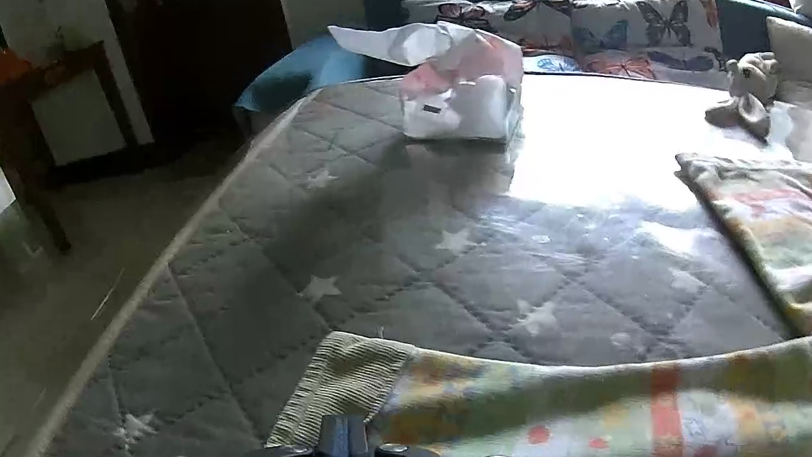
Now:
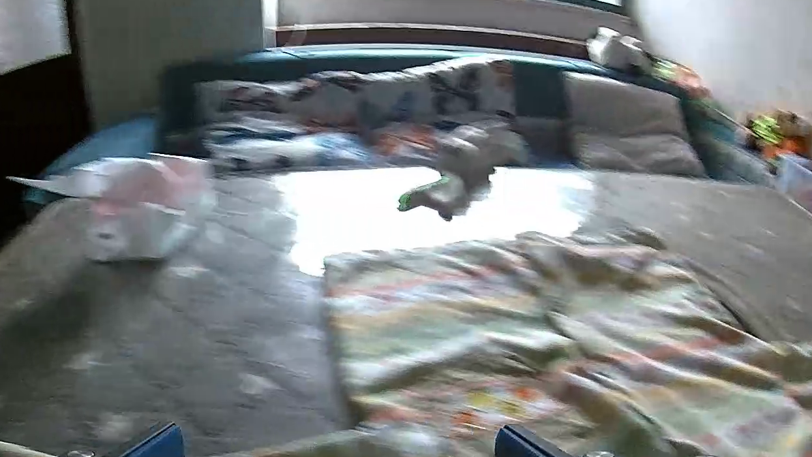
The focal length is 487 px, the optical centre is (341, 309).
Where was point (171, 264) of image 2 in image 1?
[507, 148]
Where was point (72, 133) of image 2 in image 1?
[267, 49]
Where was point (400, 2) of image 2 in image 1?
out of view
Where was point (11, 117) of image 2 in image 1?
[194, 36]
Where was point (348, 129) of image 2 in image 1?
[562, 53]
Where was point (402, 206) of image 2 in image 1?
[710, 121]
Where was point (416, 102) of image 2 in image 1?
[629, 31]
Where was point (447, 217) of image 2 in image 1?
[759, 137]
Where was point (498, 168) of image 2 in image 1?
[772, 99]
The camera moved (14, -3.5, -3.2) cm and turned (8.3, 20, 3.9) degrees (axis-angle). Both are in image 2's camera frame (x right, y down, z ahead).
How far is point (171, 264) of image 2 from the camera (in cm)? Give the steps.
In image 1: (507, 148)
Lens distortion: too large to triangulate
Depth ≈ 39.7 cm
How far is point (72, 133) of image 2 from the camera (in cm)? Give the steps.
In image 1: (267, 49)
Lens distortion: too large to triangulate
Depth ≈ 187.1 cm
